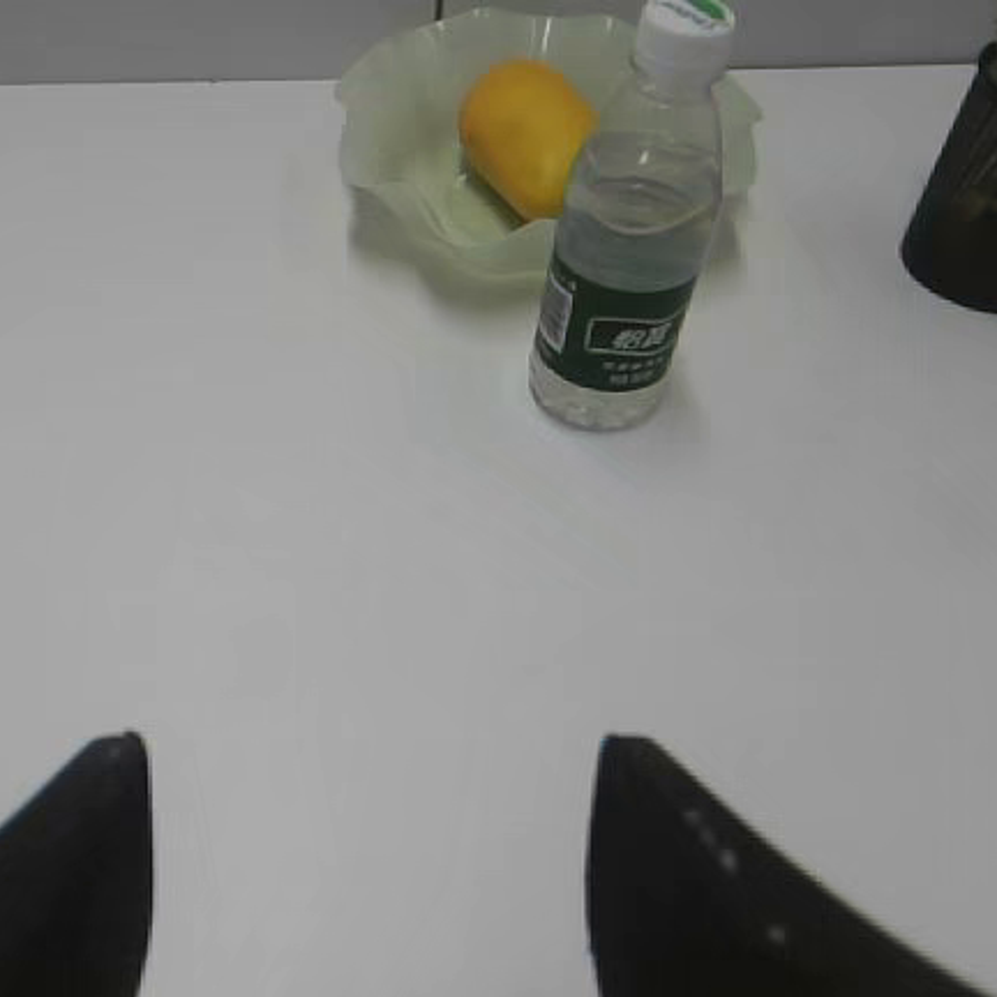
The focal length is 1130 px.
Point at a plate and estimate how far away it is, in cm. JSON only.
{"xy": [400, 128], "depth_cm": 59.7}
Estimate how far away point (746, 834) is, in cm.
9.6
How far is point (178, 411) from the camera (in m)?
0.490
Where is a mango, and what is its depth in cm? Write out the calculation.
Pixel: (525, 137)
Opposite edges: (483, 181), (576, 88)
Span in the image = √((576 − 483)² + (181 − 88)²) = 132 px
Real span ≈ 6.6 cm
Depth = focal length × real span ÷ span in the image = 1130 × 6.6 ÷ 132 = 56.5 cm
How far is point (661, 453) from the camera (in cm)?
47.6
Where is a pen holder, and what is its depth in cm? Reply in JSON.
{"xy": [993, 206], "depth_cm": 51.5}
